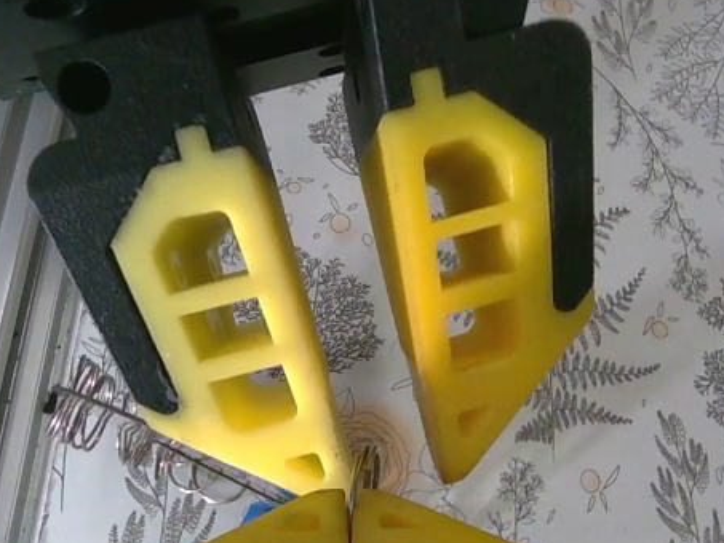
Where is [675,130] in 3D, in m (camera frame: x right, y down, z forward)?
(0.152, -0.069, 0.309)

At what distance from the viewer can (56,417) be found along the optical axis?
0.745ft

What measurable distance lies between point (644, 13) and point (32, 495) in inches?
14.29

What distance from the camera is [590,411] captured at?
9.95 inches

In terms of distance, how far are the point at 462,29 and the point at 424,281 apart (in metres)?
0.032

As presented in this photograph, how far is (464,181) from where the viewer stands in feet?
0.300

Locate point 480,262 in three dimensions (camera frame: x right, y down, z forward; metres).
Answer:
(0.017, -0.001, 0.093)

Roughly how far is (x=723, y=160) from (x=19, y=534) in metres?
0.342

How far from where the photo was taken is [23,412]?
228 millimetres

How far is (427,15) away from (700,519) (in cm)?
24.4

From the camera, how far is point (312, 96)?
289mm

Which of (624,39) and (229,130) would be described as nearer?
(229,130)

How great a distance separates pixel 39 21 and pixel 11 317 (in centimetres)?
20.1

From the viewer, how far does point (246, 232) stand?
81 millimetres

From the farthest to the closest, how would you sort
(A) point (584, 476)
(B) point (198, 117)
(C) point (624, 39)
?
(C) point (624, 39) > (A) point (584, 476) > (B) point (198, 117)

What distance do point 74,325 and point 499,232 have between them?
0.669ft

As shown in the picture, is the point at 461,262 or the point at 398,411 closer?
the point at 461,262

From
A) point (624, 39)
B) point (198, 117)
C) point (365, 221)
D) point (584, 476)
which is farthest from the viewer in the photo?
point (624, 39)

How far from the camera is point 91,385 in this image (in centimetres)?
23.3

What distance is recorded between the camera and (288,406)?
0.093 metres

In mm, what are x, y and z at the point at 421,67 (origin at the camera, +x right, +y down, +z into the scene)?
(7, -25, 77)

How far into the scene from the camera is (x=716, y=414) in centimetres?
25.9
